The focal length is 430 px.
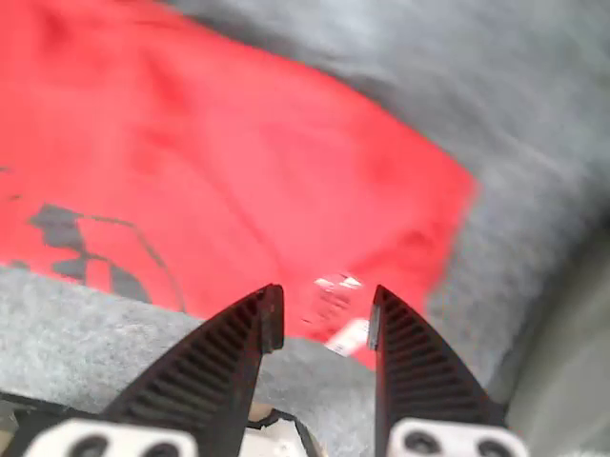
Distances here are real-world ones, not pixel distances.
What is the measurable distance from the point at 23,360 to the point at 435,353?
0.258m

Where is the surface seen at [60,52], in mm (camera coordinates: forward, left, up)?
(158, 93, 65)

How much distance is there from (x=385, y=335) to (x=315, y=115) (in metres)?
0.090

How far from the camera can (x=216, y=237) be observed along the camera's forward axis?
19.9cm

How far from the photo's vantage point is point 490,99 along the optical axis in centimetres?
16.4

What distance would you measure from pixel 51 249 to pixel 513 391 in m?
0.241

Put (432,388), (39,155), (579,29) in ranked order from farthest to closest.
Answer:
(39,155)
(579,29)
(432,388)

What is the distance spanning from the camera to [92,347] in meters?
0.245

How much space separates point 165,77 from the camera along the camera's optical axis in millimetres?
161

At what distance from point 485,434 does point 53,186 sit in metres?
0.191

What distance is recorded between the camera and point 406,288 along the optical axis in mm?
190

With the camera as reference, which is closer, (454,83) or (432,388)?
(432,388)

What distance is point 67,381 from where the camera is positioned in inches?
10.37

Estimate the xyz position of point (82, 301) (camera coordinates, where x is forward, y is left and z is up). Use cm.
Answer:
(22.7, 12.2, -3.8)

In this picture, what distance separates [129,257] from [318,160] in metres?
0.106

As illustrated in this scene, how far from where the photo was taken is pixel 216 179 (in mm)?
183

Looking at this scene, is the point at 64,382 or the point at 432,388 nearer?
the point at 432,388

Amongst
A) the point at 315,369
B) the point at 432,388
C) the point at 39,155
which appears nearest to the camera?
the point at 432,388

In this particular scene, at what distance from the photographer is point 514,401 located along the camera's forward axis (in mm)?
218

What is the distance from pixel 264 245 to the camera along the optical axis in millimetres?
197

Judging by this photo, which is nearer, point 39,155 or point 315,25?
point 315,25

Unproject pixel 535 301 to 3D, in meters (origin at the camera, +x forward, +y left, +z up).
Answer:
(0.214, -0.110, -0.036)

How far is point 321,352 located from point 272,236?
8.4cm
